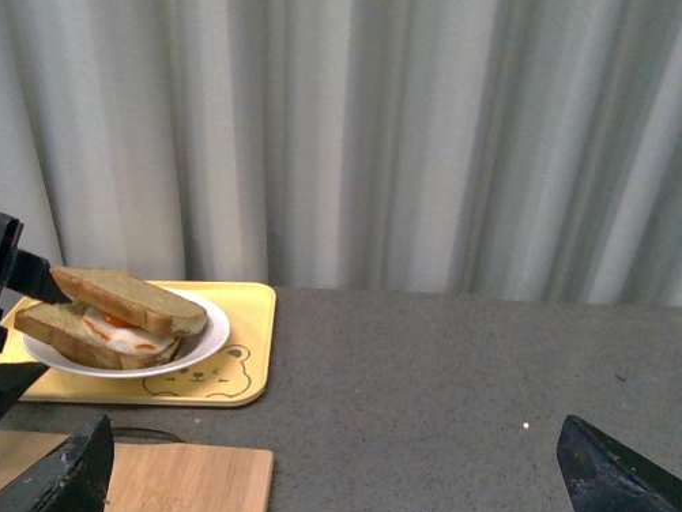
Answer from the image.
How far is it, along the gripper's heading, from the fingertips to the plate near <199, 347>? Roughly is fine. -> 37 centimetres
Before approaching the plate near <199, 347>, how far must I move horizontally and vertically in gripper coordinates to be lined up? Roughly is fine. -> left: 9 centimetres / down: 23 centimetres
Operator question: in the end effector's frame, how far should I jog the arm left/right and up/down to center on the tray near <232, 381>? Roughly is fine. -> left: 6 centimetres / down: 26 centimetres
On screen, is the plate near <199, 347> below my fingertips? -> no
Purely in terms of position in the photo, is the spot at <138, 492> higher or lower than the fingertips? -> lower
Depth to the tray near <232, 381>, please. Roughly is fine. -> 54 centimetres
